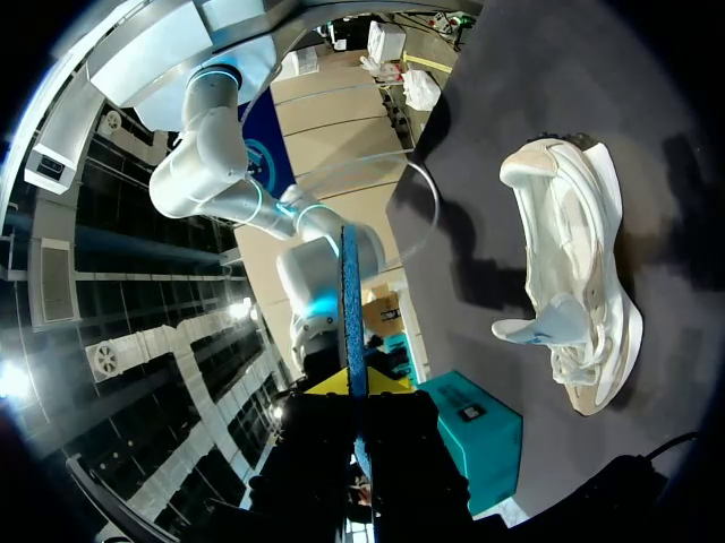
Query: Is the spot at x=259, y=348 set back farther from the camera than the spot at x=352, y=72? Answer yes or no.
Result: yes
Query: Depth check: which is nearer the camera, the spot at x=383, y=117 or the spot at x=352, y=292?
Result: the spot at x=352, y=292
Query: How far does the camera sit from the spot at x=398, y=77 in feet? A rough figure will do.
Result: 5 feet
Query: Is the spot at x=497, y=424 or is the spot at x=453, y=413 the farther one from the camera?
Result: the spot at x=453, y=413
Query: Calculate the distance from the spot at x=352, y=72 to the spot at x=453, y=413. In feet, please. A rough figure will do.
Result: 10 feet
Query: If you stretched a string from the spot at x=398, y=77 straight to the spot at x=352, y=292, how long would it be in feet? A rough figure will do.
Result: 8 feet
